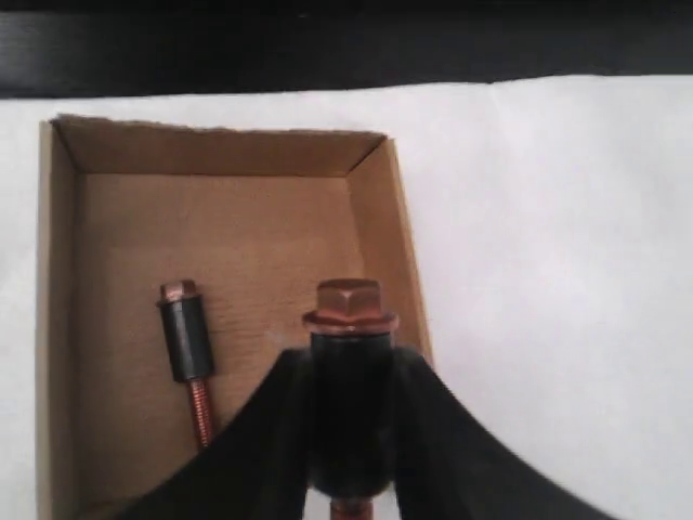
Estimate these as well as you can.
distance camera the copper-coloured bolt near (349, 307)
10.4 centimetres
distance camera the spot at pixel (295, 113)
33.4 centimetres
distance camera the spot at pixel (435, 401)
9.0 centimetres
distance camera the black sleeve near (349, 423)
10.1 centimetres
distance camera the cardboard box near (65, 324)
23.8 centimetres
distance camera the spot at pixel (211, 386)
26.0 centimetres
